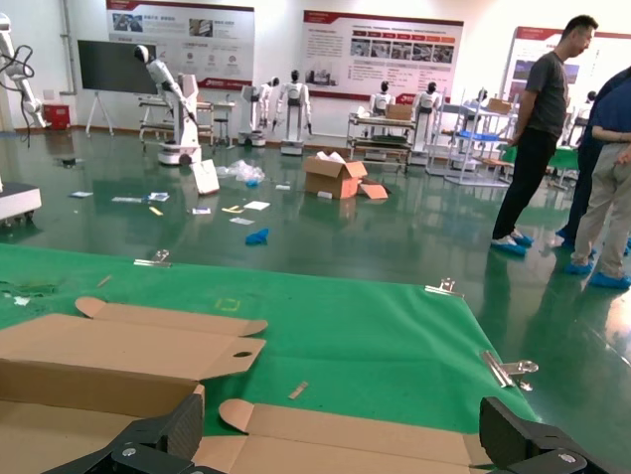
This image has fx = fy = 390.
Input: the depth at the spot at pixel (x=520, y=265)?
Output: 2.95 metres
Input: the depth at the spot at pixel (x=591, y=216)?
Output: 2.59 metres
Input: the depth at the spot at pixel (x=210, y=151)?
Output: 5.99 metres
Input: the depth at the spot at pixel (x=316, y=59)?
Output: 6.09 metres
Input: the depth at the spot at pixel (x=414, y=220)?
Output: 3.87 metres
